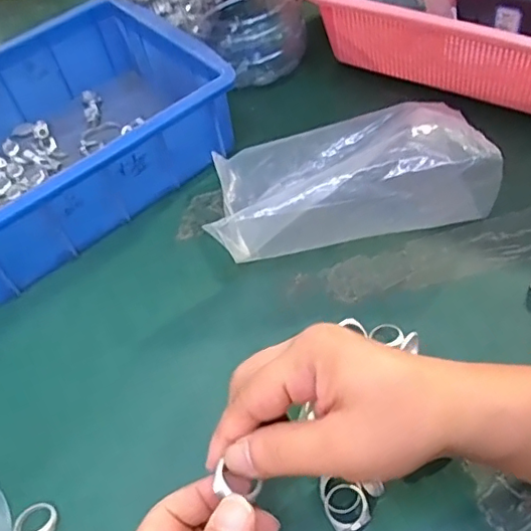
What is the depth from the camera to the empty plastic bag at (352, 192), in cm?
41.0
